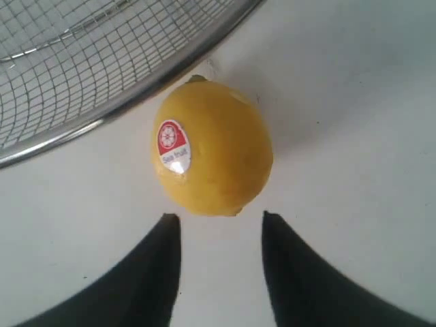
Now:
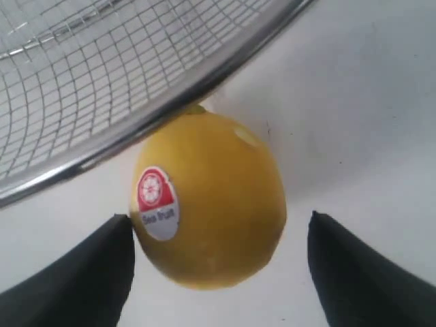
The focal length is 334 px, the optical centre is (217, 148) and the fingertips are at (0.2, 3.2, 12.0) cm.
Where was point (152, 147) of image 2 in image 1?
[166, 106]
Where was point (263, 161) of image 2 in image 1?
[252, 113]
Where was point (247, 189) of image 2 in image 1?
[241, 133]
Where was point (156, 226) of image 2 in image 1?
[173, 163]
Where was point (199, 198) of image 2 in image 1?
[205, 139]
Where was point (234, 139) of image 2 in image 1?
[229, 98]
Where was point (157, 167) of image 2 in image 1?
[171, 120]
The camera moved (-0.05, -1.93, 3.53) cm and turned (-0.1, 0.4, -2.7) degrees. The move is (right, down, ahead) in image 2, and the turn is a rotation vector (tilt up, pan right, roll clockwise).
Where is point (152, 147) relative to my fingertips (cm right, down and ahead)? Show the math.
Same point in image 1: (166, 106)
Lens distortion: small
Without the rotation = (166, 106) rotated by (0.1, -0.4, 2.7) degrees = (166, 103)
Shift in y = 103 - 147 = -44 px
Pixels from centre = 103 - 148 = -45 px
Depth = (focal length · move down - pixels from centre · move ahead) / shift = (334 · (-1.93) - (-45) · 3.53) / (-44) = (-644.62 - (-158.85)) / (-44) = -485.77 / (-44) = 11.0 cm
Right of the camera = (x - centre x) · depth / focal length = (152 - 217) · 11.0 / 334 = -2.1 cm
Down from the camera = (y - centre y) · depth / focal length = (147 - 148) · 11.0 / 334 = 0.0 cm
From the fingertips = (right, down, depth) - fingertips = (-2.1, 0.0, 11.0) - (0.2, 3.2, 12.0) = (-2.3, -3.2, -1.0) cm
Is that point where the fingertips would close? no
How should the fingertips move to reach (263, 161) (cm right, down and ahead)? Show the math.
Same point in image 1: (252, 113)
Lens distortion: small
Without the rotation = (252, 113) rotated by (0.1, -0.4, 2.7) degrees = (251, 114)
Shift in y = 114 - 161 = -47 px
Pixels from centre = 114 - 148 = -34 px
Depth = (focal length · move down - pixels from centre · move ahead) / shift = (334 · (-1.93) - (-34) · 3.53) / (-47) = (-644.62 - (-120.02)) / (-47) = -524.6 / (-47) = 11.2 cm
Right of the camera = (x - centre x) · depth / focal length = (263 - 217) · 11.2 / 334 = 1.5 cm
Down from the camera = (y - centre y) · depth / focal length = (161 - 148) · 11.2 / 334 = 0.4 cm
From the fingertips = (right, down, depth) - fingertips = (1.5, 0.4, 11.2) - (0.2, 3.2, 12.0) = (1.3, -2.8, -0.8) cm
Is that point where the fingertips would close? no
